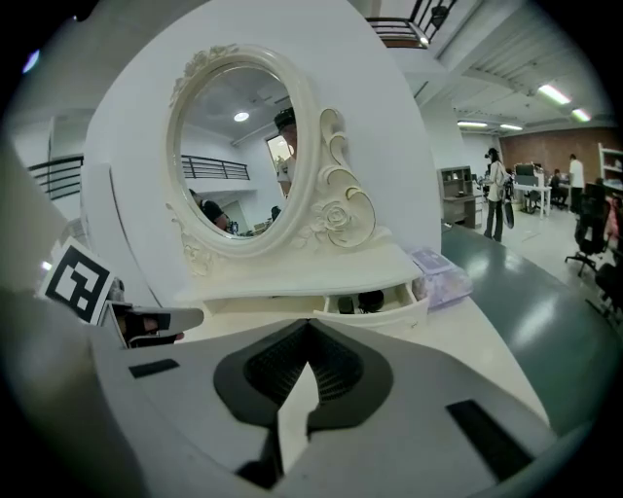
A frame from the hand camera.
Depth to the spot at pixel [277, 231], please. Tell me briefly. Somewhere near 0.352 meters.
The spot at pixel [253, 316] — depth? Tell me briefly. Roughly 0.369 meters from the viewpoint.
The spot at pixel [295, 371] closer than the spot at pixel [427, 211]? Yes.
